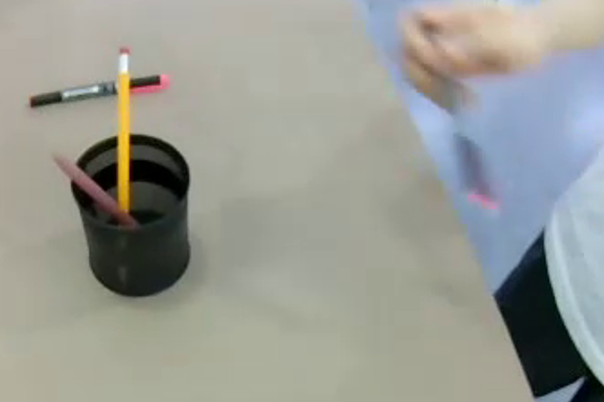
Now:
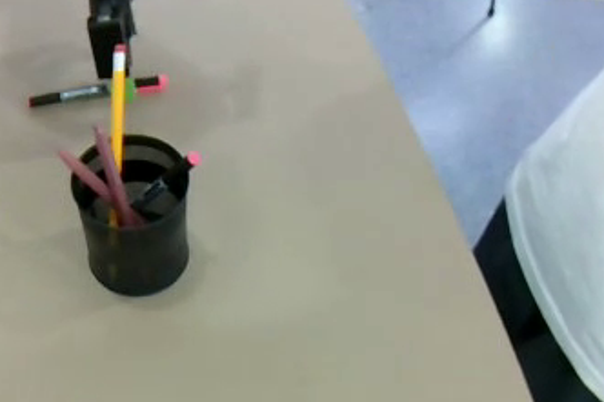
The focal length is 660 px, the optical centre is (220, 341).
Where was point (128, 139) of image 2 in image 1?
[130, 139]
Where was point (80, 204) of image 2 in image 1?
[81, 204]
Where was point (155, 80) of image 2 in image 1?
[157, 80]
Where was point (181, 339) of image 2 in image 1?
[182, 340]
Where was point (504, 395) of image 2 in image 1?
[507, 397]
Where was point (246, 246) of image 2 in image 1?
[248, 247]
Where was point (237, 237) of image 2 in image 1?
[239, 237]
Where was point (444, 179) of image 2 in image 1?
[447, 178]
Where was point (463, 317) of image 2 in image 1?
[465, 318]
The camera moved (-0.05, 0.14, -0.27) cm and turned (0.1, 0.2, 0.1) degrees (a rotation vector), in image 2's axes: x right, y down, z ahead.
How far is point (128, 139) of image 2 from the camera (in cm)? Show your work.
Same point in image 1: (130, 139)
Lens distortion: too large to triangulate
Estimated depth ≈ 46.2 cm
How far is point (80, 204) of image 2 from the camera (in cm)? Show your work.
Same point in image 1: (81, 204)
Lens distortion: small
Without the rotation = (81, 204) rotated by (-0.1, -0.2, -0.1) degrees = (78, 205)
Parallax in x = 78 - 80 = -2 px, too small to triangulate
Estimated depth ≈ 44.9 cm
